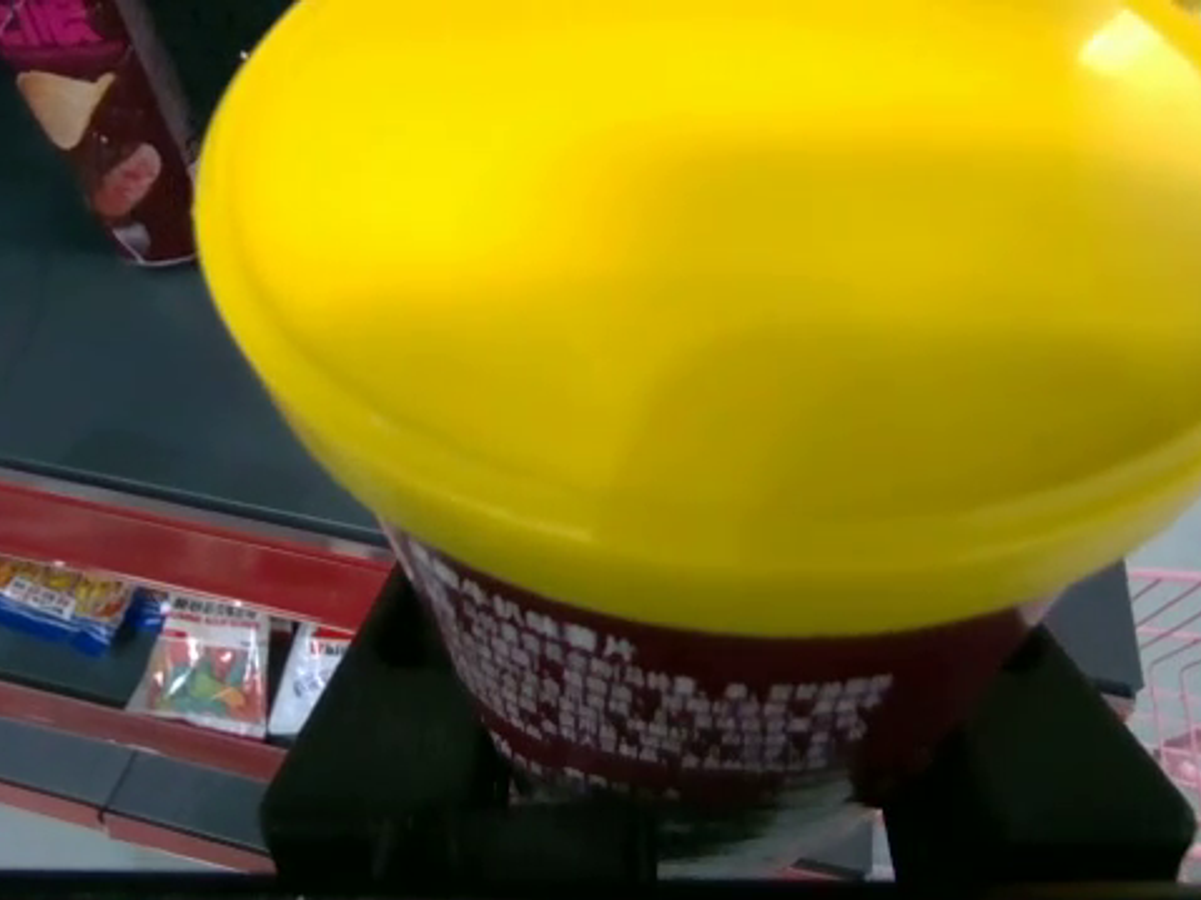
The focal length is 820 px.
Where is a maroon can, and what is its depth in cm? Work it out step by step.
Position in the image: (78, 48)
Endpoints: (56, 144), (174, 73)
Apparent size = √((174 - 56)² + (144 - 73)²) = 138 px
Real size ≈ 6.0 cm
Distance = focal length × real size / apparent size = 820 × 6.0 / 138 = 35.7 cm
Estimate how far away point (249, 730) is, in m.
0.698
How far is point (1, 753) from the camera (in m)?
1.060
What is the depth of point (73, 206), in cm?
47.4
